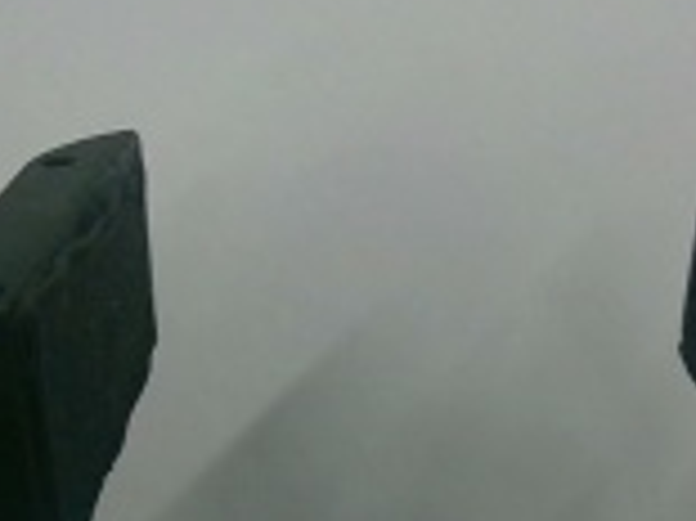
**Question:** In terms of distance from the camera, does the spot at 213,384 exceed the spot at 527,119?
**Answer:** Nope.

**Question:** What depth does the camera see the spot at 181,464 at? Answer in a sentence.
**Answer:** The depth of the spot at 181,464 is 11.9 centimeters.

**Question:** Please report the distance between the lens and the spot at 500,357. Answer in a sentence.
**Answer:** As far as I can tell, the spot at 500,357 is 12.8 centimeters from the camera.

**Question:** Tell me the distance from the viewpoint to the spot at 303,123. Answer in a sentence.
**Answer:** From the lens, the spot at 303,123 is about 14.9 centimeters away.

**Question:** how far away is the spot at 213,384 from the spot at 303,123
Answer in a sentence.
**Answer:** A straight line from the spot at 303,123 to the spot at 213,384 would be 4.5 centimeters long.

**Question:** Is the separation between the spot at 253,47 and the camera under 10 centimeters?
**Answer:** Nope.

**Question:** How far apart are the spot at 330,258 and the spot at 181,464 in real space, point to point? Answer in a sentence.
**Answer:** Measured in 3D, the distance from the spot at 330,258 to the spot at 181,464 is 3.5 centimeters.

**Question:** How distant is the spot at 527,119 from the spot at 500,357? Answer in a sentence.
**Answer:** The real-world distance between the spot at 500,357 and the spot at 527,119 is approximately 4.1 centimeters.

